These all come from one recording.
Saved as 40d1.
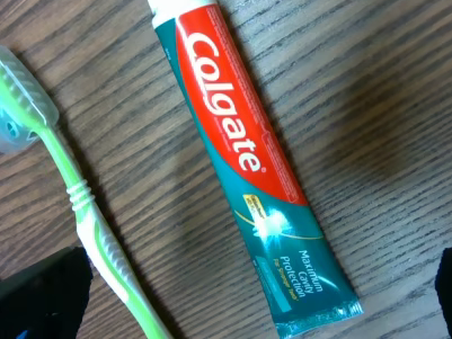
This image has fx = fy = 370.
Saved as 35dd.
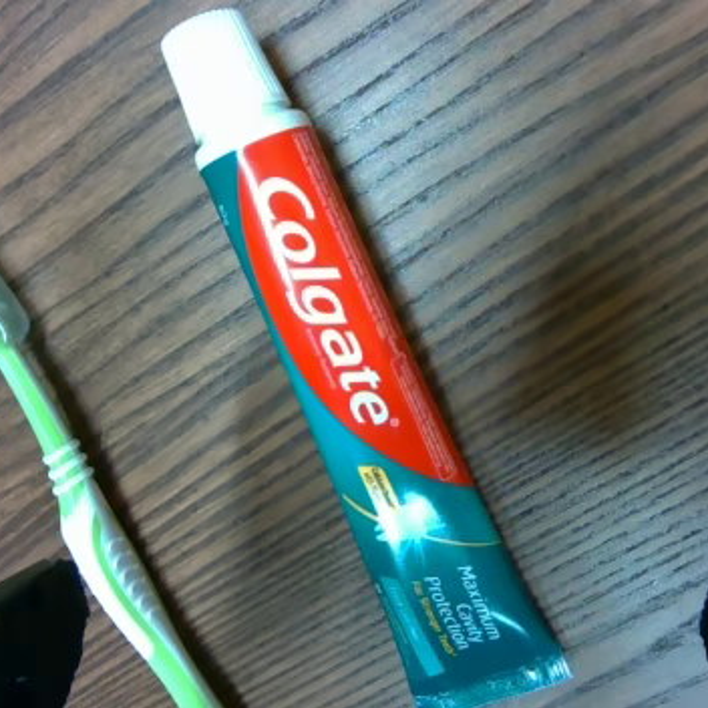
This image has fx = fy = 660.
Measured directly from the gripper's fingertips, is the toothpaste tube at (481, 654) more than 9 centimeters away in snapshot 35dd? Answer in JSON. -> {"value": false}
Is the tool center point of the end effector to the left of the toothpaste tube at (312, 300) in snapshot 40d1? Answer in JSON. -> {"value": true}
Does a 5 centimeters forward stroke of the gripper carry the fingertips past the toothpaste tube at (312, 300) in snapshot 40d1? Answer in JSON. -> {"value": true}
